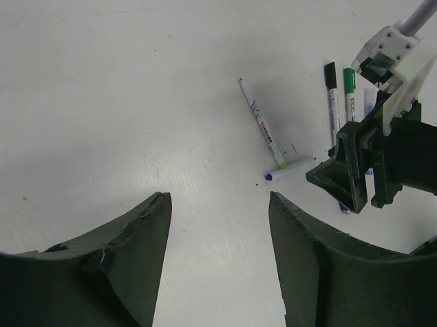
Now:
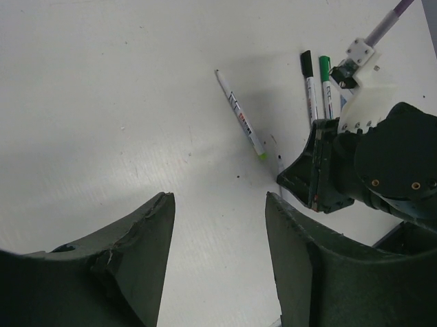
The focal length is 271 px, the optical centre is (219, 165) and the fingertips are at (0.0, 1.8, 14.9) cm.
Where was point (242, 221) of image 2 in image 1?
[259, 229]
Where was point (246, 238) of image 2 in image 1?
[262, 246]
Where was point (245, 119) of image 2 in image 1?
[266, 128]
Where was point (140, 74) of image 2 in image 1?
[166, 81]
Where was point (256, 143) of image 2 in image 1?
[276, 152]
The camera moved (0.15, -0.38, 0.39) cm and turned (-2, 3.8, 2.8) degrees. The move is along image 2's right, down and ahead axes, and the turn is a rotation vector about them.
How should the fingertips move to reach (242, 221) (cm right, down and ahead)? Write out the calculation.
In image 1: (259, 229)
Lens distortion: small
Corrected for the turn = (259, 229) rotated by (2, -3.8, -2.8) degrees = (243, 217)
Disparity in y = 217 - 221 = -4 px, too small to triangulate
Depth by eye ≈ 35.1 cm
Right of the camera = (x - centre x) · depth / focal length = (242 - 219) · 35.1 / 271 = 3.0 cm
Down from the camera = (y - centre y) · depth / focal length = (221 - 165) · 35.1 / 271 = 7.3 cm
Offset = (right, down, depth) - fingertips = (3.0, 7.3, 35.1) - (0.0, 1.8, 14.9) = (3.0, 5.5, 20.2) cm
Between the fingers? no
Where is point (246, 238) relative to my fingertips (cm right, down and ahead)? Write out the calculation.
In image 1: (262, 246)
Lens distortion: small
Corrected for the turn = (262, 246) rotated by (2, -3.8, -2.8) degrees = (247, 233)
Disparity in y = 233 - 238 = -5 px, too small to triangulate
Depth by eye ≈ 35.1 cm
Right of the camera = (x - centre x) · depth / focal length = (246 - 219) · 35.1 / 271 = 3.5 cm
Down from the camera = (y - centre y) · depth / focal length = (238 - 165) · 35.1 / 271 = 9.5 cm
Offset = (right, down, depth) - fingertips = (3.5, 9.5, 35.1) - (0.0, 1.8, 14.9) = (3.5, 7.7, 20.2) cm
Between the fingers? no
